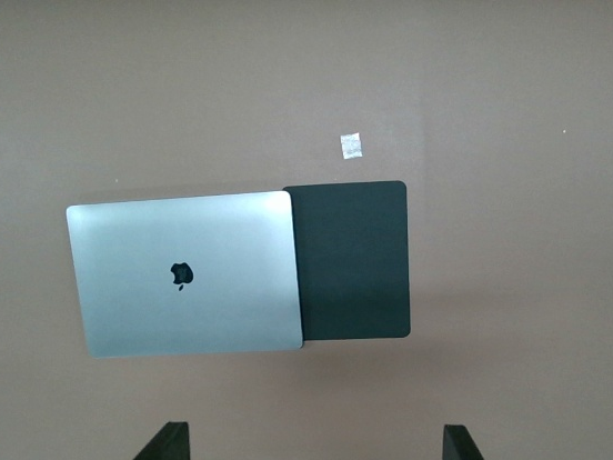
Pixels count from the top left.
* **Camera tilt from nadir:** 9 degrees
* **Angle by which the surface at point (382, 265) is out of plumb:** 90 degrees
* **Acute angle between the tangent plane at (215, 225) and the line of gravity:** 90 degrees
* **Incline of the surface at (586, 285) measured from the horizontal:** 0 degrees
